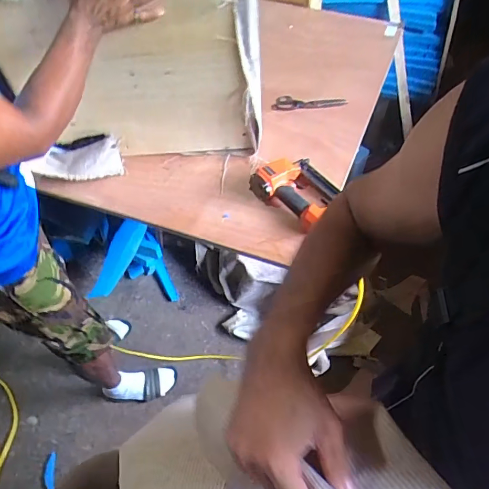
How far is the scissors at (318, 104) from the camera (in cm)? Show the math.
Opposite edges: (274, 103), (347, 103)
Real size parallel to the image plane ≈ 20.3 cm
Size in pixels = 347 − 274 = 73 px
Focal length ≈ 410 px
Depth = focal length × real size / size in pixels = 410 × 20.3 / 73 = 114.0 cm
